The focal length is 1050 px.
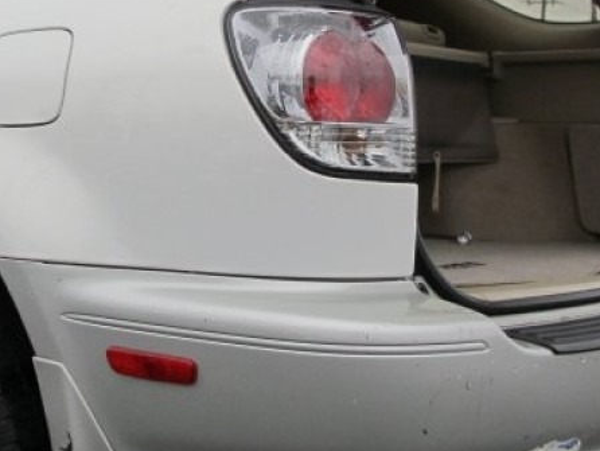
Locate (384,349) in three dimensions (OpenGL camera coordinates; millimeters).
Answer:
(118, -178, -1570)

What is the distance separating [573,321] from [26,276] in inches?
38.0

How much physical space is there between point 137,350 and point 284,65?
1.69 ft

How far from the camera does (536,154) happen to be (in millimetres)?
3350

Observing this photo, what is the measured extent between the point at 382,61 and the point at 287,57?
178mm

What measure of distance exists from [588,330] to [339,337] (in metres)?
0.55

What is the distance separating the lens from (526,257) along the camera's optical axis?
113 inches

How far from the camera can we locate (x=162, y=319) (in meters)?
1.65

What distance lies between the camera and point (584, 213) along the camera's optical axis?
10.6 ft

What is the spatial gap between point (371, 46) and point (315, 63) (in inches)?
4.8

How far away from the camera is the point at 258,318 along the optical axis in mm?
1602

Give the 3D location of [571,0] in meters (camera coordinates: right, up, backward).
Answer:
(0.82, 0.69, -3.31)

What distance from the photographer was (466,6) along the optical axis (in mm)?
3604

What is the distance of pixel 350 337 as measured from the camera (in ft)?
5.16

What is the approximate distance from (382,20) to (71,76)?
55 cm

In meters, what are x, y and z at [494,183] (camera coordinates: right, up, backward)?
(0.58, 0.13, -3.31)

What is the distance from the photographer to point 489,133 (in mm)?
3344

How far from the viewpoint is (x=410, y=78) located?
180cm
